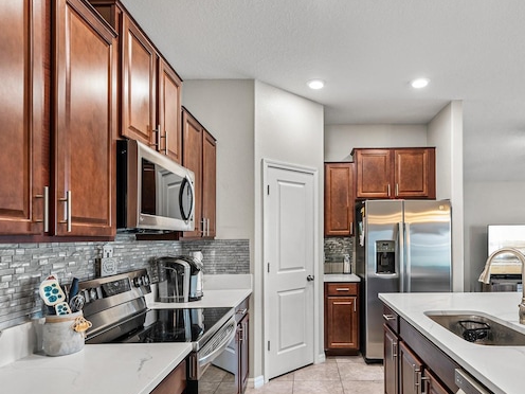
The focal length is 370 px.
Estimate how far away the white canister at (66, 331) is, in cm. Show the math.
Edges: (42, 326), (91, 326)
Real span ≈ 18.2 cm
Span in the image = 91 − 42 = 49 px
Depth = focal length × real span ÷ span in the image = 370 × 18.2 ÷ 49 = 137.4 cm
